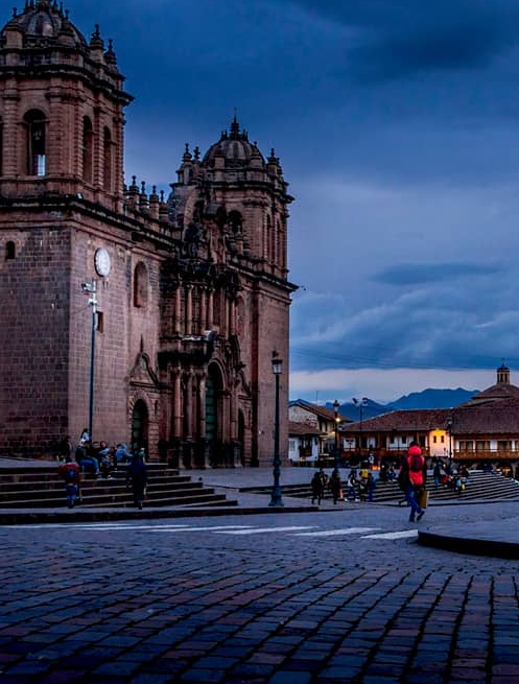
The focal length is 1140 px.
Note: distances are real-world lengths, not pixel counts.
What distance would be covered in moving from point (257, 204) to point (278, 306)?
18.7 feet

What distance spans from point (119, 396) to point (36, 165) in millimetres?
9181

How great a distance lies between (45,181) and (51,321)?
503 centimetres

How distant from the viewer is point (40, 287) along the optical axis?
4016cm

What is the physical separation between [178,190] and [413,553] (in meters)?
41.8

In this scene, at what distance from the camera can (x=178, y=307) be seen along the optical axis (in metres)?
49.4

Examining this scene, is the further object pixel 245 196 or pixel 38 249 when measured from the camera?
pixel 245 196

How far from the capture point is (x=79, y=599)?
8.03 meters

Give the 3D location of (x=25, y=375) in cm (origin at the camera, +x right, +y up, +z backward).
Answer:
(-816, -117, -3974)

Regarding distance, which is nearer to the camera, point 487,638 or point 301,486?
point 487,638

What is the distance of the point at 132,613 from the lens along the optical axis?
7.39 metres

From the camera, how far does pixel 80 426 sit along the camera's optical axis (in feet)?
131

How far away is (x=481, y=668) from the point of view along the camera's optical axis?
575cm

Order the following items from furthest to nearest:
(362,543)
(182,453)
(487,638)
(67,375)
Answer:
1. (182,453)
2. (67,375)
3. (362,543)
4. (487,638)

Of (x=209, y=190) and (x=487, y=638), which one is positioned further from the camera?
(x=209, y=190)

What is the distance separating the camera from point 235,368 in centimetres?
5344

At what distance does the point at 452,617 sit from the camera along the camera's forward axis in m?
7.50

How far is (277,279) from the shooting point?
60.7m

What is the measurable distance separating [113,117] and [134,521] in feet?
87.1

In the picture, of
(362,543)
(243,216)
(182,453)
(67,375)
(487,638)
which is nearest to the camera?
(487,638)

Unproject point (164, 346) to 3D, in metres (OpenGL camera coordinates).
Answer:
(-4.10, -0.18, -49.20)

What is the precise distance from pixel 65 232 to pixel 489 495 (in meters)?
23.6

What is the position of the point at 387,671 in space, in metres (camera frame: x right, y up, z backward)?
(0.64, -1.64, -5.64)
